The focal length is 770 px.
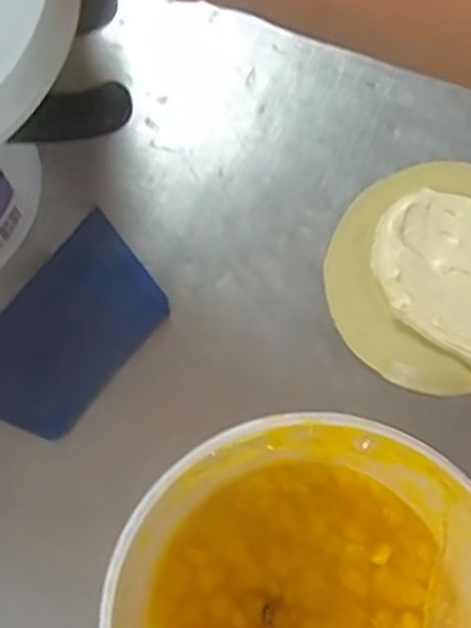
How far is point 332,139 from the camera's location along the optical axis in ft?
2.031

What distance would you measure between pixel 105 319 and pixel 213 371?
90mm

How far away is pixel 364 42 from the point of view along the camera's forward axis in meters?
0.361

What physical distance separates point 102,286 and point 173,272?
5.5 cm

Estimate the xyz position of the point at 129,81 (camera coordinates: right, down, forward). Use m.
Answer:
(-0.085, -0.184, 0.634)

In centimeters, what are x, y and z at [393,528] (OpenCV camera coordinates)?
(9.5, 13.0, 45.3)

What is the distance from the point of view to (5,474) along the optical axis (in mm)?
541

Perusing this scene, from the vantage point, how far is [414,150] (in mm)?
619

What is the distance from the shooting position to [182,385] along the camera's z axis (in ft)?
1.871

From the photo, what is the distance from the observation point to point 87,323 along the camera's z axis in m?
0.577

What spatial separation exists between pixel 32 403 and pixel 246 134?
0.881ft

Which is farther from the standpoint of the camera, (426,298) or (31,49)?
(426,298)

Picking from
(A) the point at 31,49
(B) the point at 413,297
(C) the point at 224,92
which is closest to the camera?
(A) the point at 31,49

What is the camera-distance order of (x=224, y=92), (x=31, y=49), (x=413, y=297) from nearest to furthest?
(x=31, y=49) → (x=413, y=297) → (x=224, y=92)

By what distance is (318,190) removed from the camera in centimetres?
60.7

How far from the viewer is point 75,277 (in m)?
0.588

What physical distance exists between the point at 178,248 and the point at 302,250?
0.095 m

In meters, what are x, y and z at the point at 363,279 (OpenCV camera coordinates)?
(0.096, -0.024, 0.582)

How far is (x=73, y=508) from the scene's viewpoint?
544mm

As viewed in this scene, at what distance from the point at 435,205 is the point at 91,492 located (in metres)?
0.334

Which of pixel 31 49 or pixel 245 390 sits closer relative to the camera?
pixel 31 49

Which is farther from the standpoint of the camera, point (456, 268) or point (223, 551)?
point (456, 268)

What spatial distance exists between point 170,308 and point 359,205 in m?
0.164
